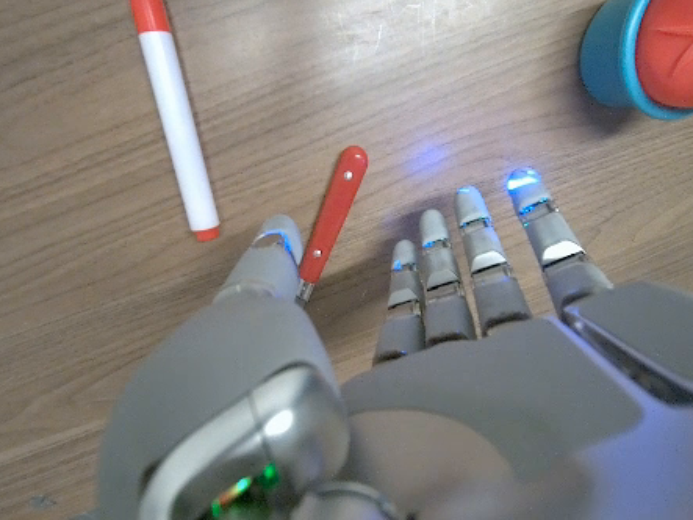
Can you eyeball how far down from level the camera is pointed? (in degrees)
about 69 deg
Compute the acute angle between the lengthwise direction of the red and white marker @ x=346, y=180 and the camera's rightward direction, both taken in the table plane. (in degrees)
about 66 deg
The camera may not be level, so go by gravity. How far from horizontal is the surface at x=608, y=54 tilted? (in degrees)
about 77 deg
